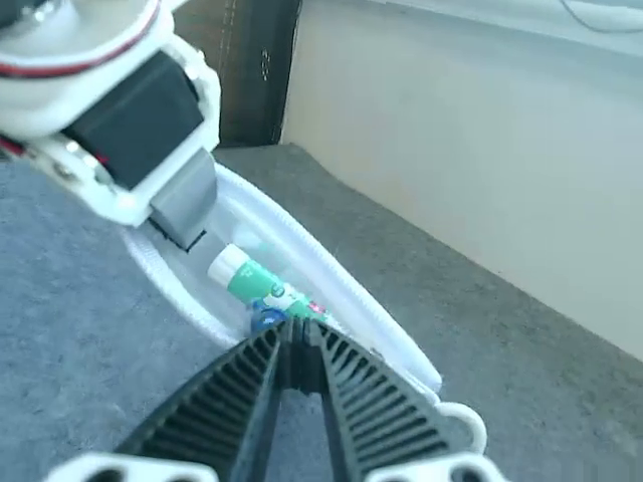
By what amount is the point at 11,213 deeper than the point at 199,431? ~335 millimeters.
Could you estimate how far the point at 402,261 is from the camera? ~481 millimeters.
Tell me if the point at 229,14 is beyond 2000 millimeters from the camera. No.
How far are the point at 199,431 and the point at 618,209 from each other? ~422 millimeters.
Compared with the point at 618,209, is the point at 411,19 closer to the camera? No.
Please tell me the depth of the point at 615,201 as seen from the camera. ~399 millimeters.
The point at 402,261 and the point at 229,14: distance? ~424 millimeters.
